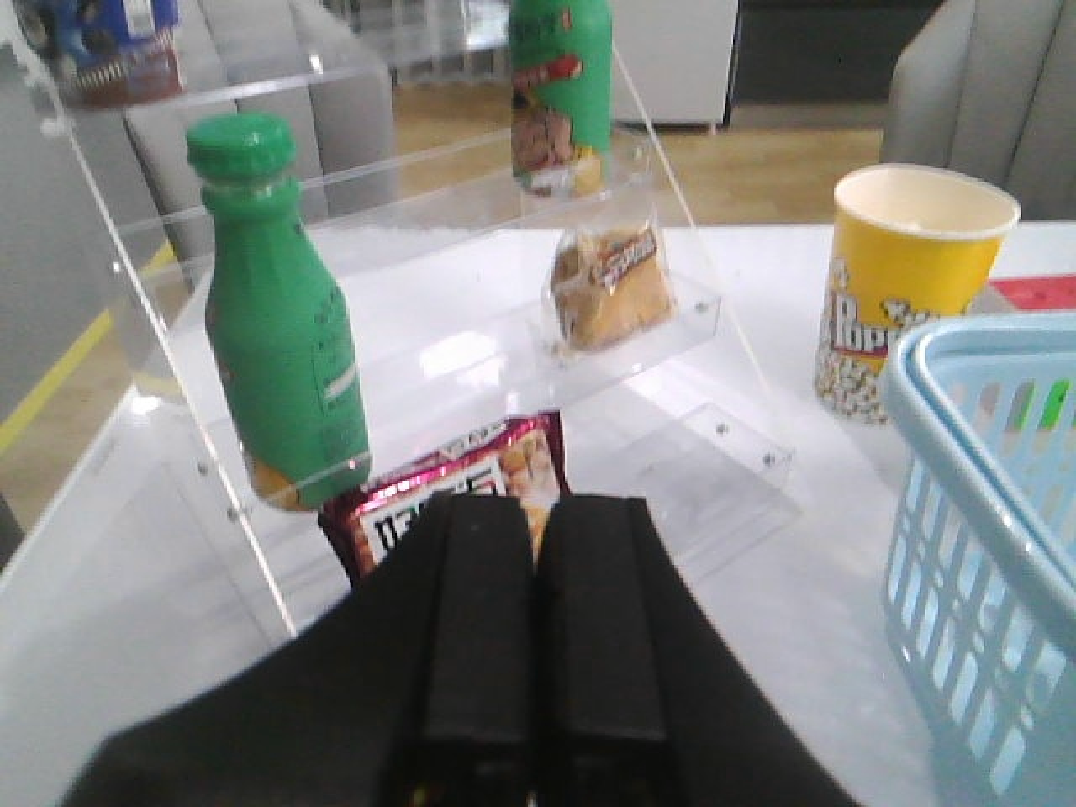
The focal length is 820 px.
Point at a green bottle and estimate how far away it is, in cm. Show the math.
Position in the image: (278, 328)
Edge pixels: (242, 113), (308, 508)
Size in pixels = sqrt((308 - 242)^2 + (508 - 113)^2) = 400 px
Physical size: about 19.5 cm
Depth = focal length * physical size / size in pixels = 820 * 19.5 / 400 = 40.0 cm
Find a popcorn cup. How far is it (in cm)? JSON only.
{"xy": [910, 236], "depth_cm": 53.9}
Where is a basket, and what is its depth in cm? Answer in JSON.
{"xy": [977, 387], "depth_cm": 43.7}
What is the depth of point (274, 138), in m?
0.340
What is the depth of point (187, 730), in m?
0.065
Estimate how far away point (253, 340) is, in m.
0.373
